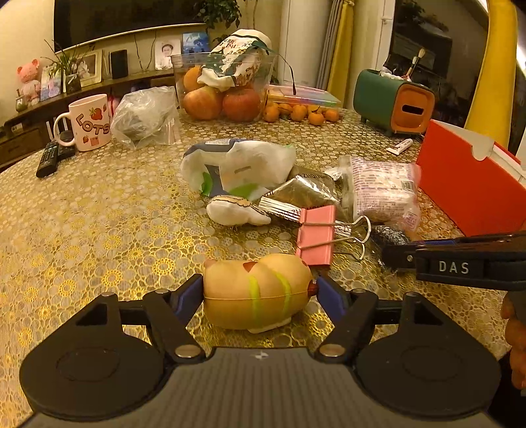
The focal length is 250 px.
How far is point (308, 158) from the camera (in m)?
0.370
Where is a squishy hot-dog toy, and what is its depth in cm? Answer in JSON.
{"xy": [258, 291], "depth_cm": 12.5}
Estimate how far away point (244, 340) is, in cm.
15.4
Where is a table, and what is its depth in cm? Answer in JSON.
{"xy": [99, 230], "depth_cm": 22.2}
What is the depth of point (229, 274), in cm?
12.8
